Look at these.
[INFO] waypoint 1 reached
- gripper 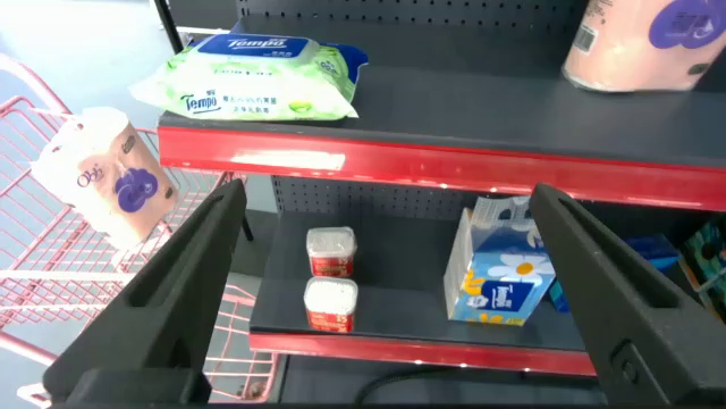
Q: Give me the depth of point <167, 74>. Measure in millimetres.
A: 341 millimeters
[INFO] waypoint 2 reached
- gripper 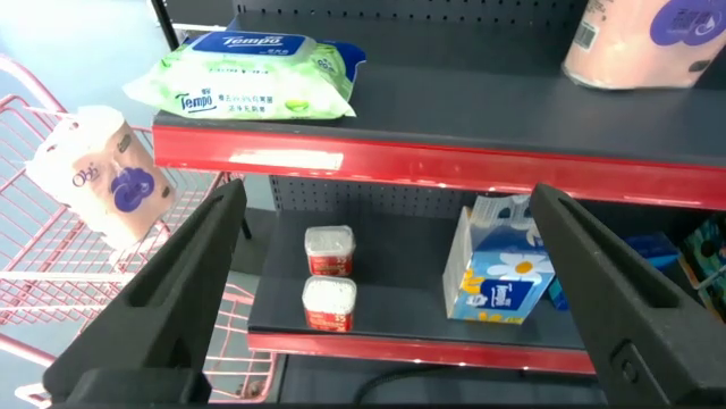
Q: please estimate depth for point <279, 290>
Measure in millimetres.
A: 722 millimeters
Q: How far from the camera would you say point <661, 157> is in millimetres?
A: 346 millimeters
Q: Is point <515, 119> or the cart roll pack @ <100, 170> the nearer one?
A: point <515, 119>
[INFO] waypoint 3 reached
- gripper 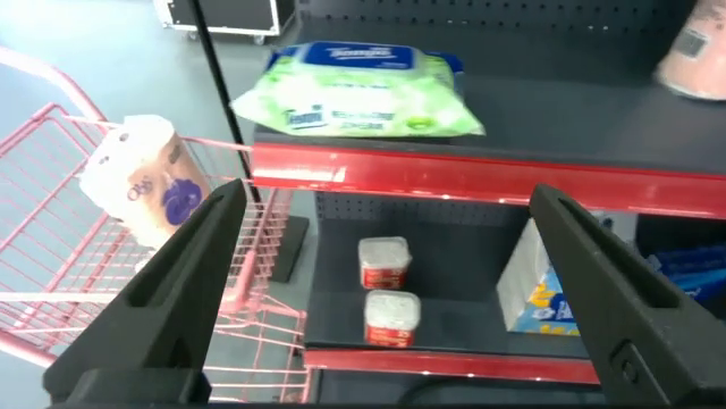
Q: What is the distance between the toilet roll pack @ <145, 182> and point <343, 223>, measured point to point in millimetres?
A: 395 millimeters
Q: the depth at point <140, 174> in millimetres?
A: 575 millimeters
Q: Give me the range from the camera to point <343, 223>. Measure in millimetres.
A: 836 millimeters
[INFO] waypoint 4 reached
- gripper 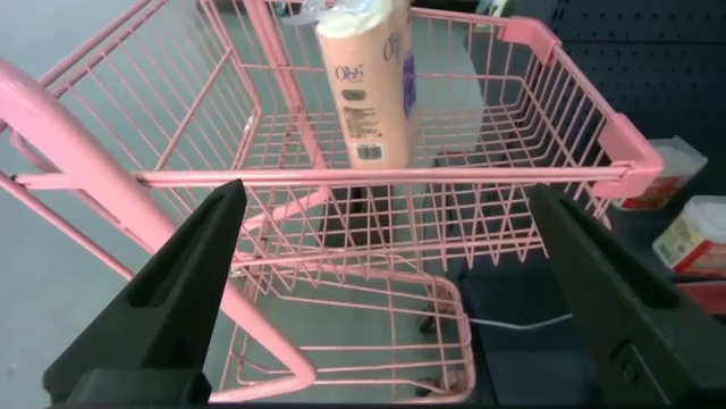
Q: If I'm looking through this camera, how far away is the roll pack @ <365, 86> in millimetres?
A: 367 millimeters
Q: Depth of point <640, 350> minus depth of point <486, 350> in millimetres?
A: -710 millimeters
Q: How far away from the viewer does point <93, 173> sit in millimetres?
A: 211 millimeters
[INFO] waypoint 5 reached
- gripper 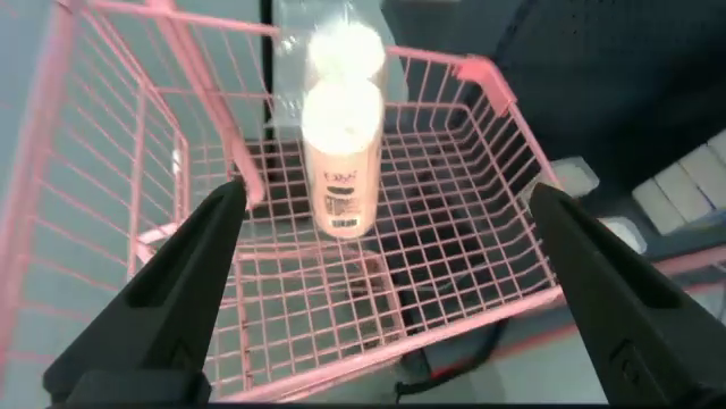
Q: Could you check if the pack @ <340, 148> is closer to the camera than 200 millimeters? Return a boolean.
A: false
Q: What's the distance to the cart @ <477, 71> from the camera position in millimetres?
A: 481 millimeters
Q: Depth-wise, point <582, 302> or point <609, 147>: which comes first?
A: point <582, 302>
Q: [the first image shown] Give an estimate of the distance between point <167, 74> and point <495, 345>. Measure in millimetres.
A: 630 millimeters
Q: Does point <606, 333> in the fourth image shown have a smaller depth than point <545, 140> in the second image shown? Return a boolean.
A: true
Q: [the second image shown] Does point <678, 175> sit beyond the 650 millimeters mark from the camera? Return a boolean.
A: false
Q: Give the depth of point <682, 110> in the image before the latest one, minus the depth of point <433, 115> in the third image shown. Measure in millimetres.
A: 321 millimeters
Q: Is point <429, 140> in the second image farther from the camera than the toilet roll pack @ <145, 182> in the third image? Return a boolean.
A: false
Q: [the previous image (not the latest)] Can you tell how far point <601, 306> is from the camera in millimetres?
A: 90 millimeters
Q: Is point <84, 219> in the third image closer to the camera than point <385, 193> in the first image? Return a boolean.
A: false
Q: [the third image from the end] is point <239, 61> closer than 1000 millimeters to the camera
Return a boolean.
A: false
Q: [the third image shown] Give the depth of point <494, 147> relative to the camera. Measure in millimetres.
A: 334 millimeters
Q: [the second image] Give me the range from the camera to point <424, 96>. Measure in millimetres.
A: 404 millimeters
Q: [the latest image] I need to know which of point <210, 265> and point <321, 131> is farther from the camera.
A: point <321, 131>
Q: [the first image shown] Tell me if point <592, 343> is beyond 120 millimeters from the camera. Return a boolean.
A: false
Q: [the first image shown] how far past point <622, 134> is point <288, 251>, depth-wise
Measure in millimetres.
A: 420 millimeters
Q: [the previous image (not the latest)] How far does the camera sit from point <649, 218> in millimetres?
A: 526 millimeters
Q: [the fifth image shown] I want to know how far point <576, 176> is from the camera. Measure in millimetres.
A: 604 millimeters
